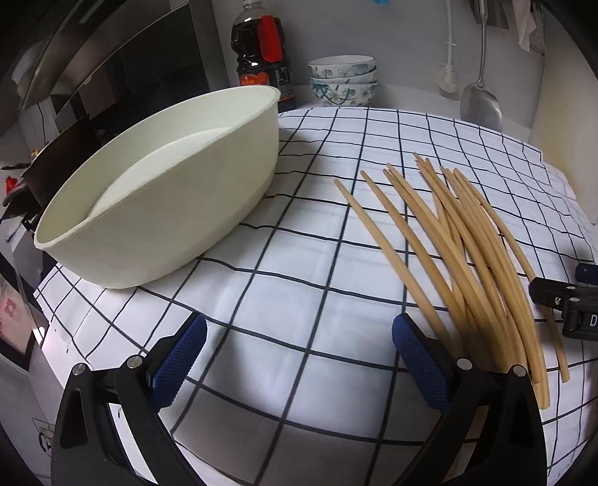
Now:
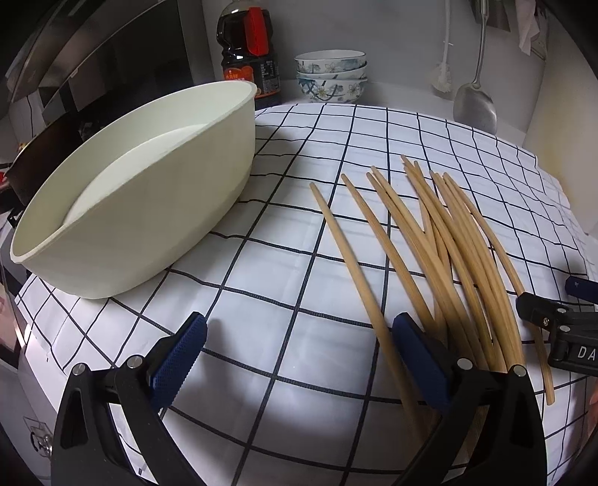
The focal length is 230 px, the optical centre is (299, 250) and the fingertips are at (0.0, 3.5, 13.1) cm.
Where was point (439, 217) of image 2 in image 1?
[452, 207]
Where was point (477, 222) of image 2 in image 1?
[486, 212]
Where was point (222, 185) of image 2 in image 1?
[249, 183]
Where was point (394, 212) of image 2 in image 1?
[410, 203]
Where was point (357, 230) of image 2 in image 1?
[378, 220]
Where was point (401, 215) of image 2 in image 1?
[417, 206]
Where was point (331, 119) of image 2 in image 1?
[346, 122]
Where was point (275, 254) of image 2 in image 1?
[304, 241]
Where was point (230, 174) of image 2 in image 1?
[256, 173]
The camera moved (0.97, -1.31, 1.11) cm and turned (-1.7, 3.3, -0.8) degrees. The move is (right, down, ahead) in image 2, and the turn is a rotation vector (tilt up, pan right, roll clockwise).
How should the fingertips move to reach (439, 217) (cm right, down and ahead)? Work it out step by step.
Match in image 1: (452, 207)
Lens distortion: too large to triangulate
Estimated depth: about 15.2 cm
Right of the camera: about 10.8 cm
Down from the camera: about -2.5 cm
Offset = (right, down, depth) - fingertips = (10.8, -2.5, 15.2) - (0.0, 3.5, 13.1) = (10.8, -6.0, 2.1) cm
Would closing now pinch that exact spot? no
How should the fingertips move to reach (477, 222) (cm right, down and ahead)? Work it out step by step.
Match in image 1: (486, 212)
Lens distortion: too large to triangulate
Estimated depth: about 15.5 cm
Right of the camera: about 15.5 cm
Down from the camera: about -2.4 cm
Offset = (right, down, depth) - fingertips = (15.5, -2.4, 15.5) - (0.0, 3.5, 13.1) = (15.5, -5.9, 2.4) cm
Would closing now pinch that exact spot? no
